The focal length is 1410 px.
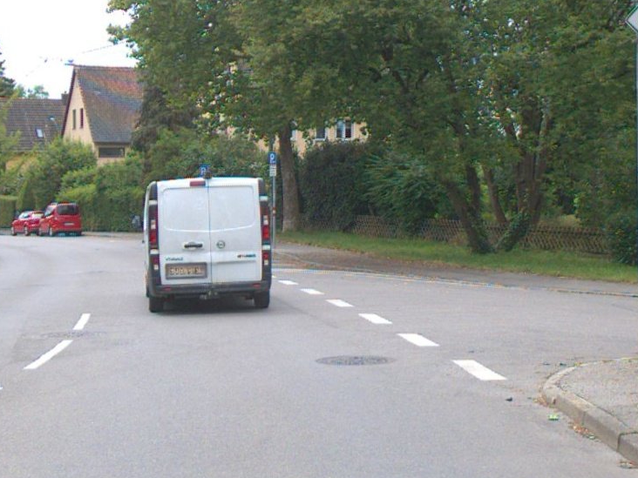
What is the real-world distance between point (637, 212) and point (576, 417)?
27.1 metres

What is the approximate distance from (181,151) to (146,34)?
15533 mm

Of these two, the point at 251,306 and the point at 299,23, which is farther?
the point at 299,23

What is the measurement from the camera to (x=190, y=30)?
50564mm

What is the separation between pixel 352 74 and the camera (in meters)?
35.9

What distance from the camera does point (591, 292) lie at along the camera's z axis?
29.0 m

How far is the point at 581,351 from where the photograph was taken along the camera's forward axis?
15.8 metres

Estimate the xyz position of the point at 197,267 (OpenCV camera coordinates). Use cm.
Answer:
(-174, 39, 2006)

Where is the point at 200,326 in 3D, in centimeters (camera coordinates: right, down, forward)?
(-157, 110, 1865)

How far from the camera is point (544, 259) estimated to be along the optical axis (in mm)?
36853

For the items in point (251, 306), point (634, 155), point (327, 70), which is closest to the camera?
point (251, 306)

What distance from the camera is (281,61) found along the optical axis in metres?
35.6

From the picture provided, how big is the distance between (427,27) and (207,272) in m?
15.6

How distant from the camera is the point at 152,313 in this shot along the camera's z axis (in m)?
21.1

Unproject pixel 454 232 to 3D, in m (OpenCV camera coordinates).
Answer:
(4.51, -0.19, 47.20)

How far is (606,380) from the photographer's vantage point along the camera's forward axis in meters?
12.2

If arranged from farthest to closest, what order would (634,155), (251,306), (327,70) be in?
(634,155) → (327,70) → (251,306)

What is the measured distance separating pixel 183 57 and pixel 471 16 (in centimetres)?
2393

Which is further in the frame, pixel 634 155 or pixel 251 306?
pixel 634 155

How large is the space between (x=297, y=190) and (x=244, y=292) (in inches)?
1309

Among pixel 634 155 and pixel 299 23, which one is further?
pixel 634 155

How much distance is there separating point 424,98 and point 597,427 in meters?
27.7

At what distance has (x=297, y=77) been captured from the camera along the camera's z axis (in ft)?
115
